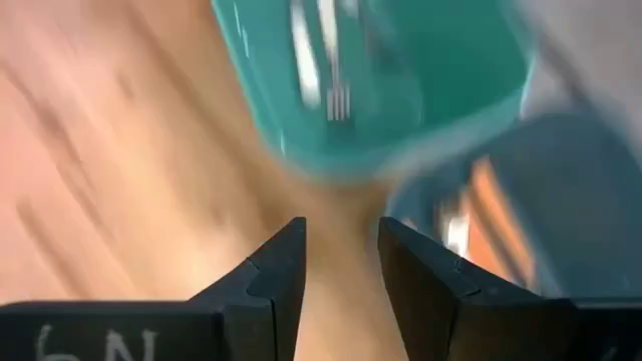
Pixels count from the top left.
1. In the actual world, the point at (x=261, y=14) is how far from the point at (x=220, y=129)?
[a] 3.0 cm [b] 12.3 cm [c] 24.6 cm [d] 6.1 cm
[b] 12.3 cm
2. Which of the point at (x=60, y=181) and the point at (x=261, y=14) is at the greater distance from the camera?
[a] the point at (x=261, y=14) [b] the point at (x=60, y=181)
[a] the point at (x=261, y=14)
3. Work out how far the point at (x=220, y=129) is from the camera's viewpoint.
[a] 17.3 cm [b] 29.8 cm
[b] 29.8 cm
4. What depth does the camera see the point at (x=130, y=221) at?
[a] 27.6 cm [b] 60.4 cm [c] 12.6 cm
[a] 27.6 cm
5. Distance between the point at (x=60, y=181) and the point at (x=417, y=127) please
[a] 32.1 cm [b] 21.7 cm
[a] 32.1 cm
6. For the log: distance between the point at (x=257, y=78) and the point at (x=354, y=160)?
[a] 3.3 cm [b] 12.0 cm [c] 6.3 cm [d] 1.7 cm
[b] 12.0 cm
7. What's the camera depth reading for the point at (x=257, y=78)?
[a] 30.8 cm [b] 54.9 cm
[a] 30.8 cm
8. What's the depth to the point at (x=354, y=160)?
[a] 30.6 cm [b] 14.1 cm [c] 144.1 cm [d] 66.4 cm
[a] 30.6 cm
